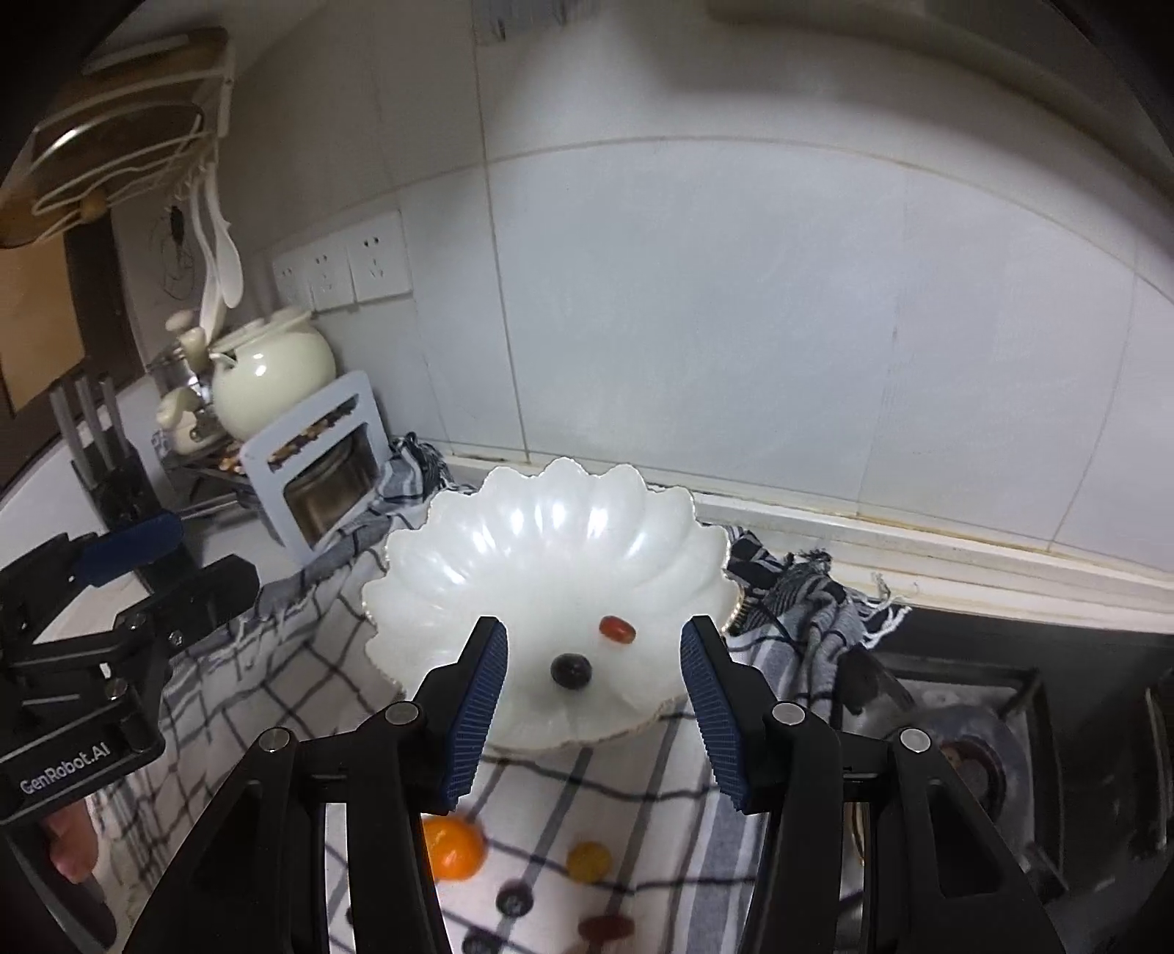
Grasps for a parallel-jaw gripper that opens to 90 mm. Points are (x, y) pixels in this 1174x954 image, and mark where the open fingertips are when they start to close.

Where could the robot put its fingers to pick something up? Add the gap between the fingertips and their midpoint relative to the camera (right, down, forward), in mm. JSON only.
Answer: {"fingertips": [[555, 824], [624, 903]], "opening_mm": 68, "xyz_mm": [-3, 214, 207]}

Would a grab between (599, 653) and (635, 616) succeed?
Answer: Yes

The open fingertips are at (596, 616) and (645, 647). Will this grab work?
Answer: Yes

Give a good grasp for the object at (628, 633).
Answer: [[605, 650], [629, 619]]

